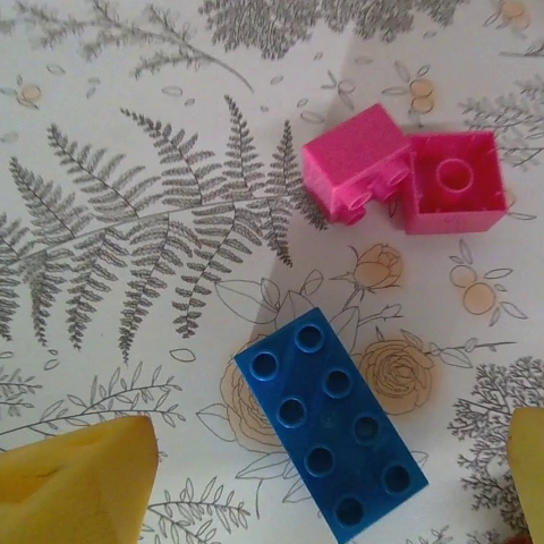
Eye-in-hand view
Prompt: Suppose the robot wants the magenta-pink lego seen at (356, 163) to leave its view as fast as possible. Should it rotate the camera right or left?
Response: Left.

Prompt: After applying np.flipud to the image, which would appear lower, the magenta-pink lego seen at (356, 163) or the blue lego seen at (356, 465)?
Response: The magenta-pink lego.

